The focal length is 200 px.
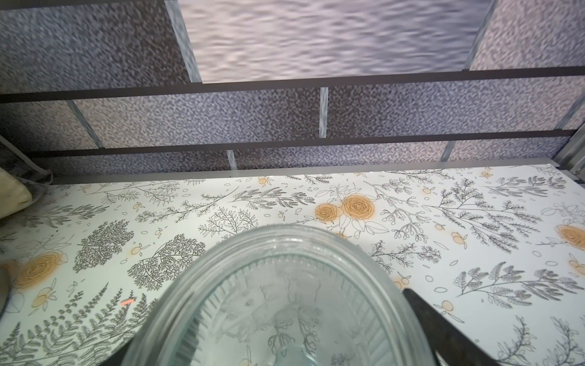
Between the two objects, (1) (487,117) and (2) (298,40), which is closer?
(2) (298,40)

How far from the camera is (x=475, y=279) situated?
191mm

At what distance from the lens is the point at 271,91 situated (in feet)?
0.933

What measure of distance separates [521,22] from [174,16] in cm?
40.0

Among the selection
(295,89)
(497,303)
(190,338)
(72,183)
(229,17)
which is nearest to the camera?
(190,338)

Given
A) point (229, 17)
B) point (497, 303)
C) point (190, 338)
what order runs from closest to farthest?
point (190, 338), point (497, 303), point (229, 17)

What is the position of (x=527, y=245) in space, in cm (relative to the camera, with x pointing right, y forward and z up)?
(24.2, 21.3, -5.9)

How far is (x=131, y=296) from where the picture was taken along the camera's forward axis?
194 mm

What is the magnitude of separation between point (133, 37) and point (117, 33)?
0.017 m

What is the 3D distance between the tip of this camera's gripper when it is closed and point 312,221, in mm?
153

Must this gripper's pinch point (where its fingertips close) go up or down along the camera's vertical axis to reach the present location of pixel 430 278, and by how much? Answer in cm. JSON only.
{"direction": "down", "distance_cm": 3.2}

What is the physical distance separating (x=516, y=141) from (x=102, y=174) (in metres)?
0.705

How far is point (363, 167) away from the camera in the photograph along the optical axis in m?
0.329

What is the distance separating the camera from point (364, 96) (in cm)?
29.0

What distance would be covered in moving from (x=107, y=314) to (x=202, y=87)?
25.5 cm

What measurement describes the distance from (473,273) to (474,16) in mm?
265

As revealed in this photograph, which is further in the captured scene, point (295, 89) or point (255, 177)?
point (255, 177)

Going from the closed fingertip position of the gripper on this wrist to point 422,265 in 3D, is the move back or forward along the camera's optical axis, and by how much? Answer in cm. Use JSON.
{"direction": "forward", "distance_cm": 10.8}

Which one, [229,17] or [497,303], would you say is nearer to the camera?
[497,303]

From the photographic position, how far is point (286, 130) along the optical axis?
319mm

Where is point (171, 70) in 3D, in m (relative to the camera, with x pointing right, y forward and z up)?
(-0.162, 0.266, 0.139)

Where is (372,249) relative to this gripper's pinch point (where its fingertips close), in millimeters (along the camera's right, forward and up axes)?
(81, 122, -14)

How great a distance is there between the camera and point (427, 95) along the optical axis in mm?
289

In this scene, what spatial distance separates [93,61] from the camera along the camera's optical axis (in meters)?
0.258

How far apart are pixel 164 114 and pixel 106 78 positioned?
0.072 metres

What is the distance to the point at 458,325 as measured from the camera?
16.7 cm

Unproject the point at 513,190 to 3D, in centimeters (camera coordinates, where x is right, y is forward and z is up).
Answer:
(28.7, 26.8, -0.7)
